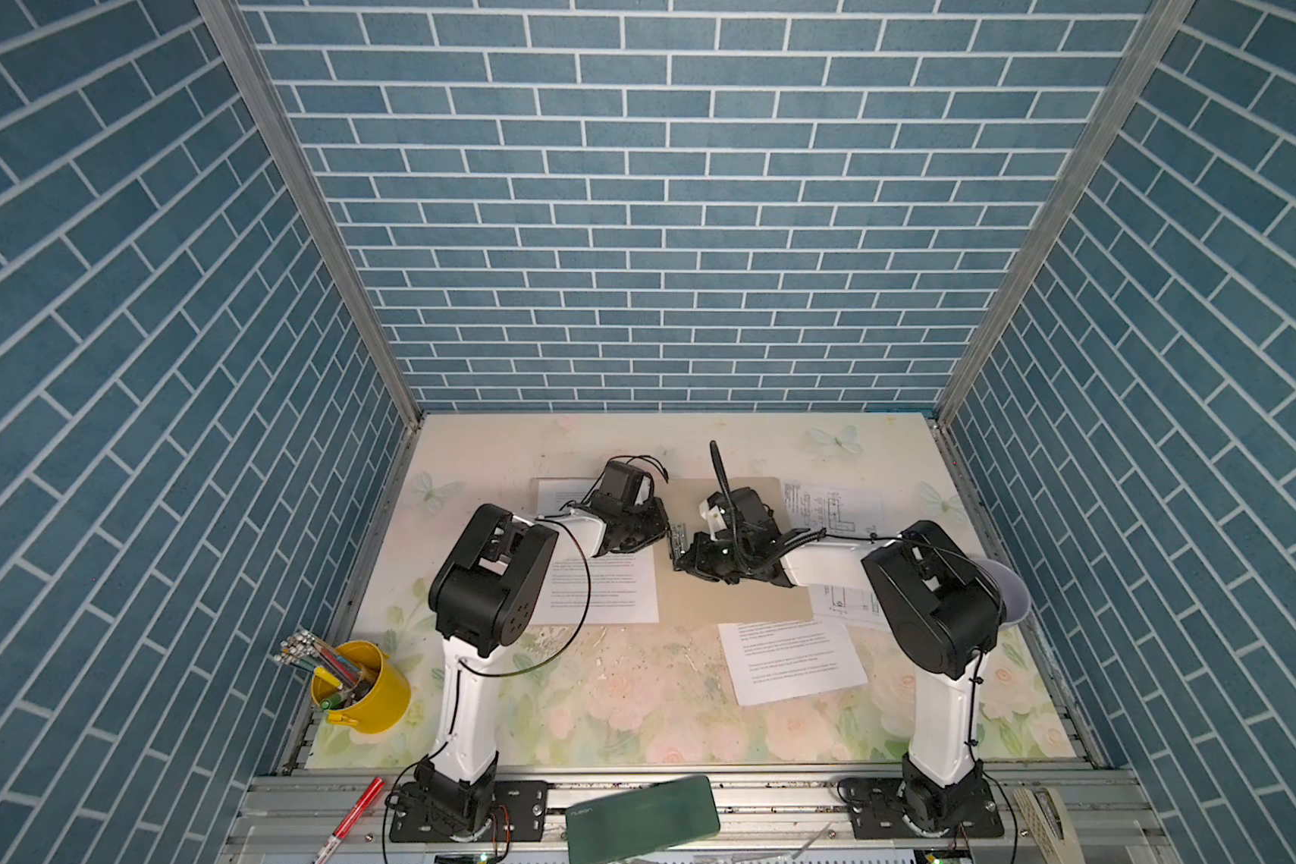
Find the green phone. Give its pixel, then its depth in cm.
(669, 813), 73.6 cm
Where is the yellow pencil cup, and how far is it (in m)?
(358, 688), 0.732 m
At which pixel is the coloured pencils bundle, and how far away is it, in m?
(336, 679), 0.756 m
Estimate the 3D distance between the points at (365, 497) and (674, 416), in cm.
65.1
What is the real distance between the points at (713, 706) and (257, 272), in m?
0.917
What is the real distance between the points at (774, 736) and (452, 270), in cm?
94.8
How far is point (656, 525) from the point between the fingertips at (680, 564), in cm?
9.7
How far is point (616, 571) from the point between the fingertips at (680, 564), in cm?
11.4
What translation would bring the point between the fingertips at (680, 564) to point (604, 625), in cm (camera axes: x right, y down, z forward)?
-12.8, 9.0, -6.0
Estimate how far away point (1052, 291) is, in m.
0.955
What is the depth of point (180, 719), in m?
0.657
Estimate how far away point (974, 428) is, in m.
1.180
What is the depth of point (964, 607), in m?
0.538
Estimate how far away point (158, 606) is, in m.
0.629
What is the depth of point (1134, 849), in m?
0.733
